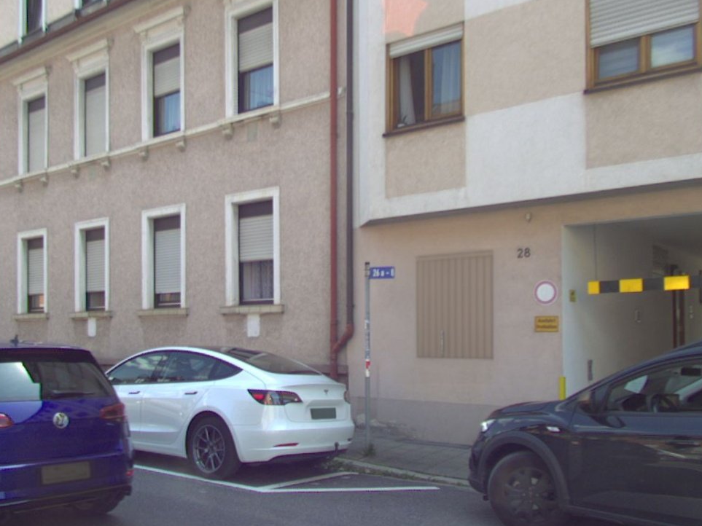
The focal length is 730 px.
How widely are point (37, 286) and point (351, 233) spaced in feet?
30.8

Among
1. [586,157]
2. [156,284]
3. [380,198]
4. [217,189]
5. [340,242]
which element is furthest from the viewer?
[156,284]

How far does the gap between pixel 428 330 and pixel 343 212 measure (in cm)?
223

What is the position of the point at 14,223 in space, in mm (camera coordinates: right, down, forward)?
(-8288, -975, 17222)

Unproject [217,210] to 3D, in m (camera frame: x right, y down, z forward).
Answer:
(-2.46, -0.94, 13.23)

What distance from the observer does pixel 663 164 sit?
8.64 meters

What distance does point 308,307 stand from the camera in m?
11.9

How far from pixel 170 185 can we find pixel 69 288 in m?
3.88

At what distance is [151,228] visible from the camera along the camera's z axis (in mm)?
14430

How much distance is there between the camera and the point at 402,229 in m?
11.0

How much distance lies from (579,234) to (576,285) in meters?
0.70

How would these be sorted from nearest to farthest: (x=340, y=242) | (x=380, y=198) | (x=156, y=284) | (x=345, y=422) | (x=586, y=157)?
(x=345, y=422) < (x=586, y=157) < (x=380, y=198) < (x=340, y=242) < (x=156, y=284)

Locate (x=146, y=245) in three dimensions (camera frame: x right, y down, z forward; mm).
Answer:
(-4117, -345, 14334)

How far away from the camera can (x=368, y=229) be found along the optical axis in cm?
1133

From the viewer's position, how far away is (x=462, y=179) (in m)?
10.00

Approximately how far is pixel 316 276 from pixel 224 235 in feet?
7.26

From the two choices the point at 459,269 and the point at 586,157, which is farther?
the point at 459,269

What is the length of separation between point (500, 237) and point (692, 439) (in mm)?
5459

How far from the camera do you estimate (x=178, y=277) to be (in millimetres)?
14018

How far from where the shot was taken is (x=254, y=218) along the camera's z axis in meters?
13.0

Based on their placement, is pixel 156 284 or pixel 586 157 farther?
pixel 156 284

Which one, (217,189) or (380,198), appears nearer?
(380,198)

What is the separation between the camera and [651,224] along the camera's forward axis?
12.2m
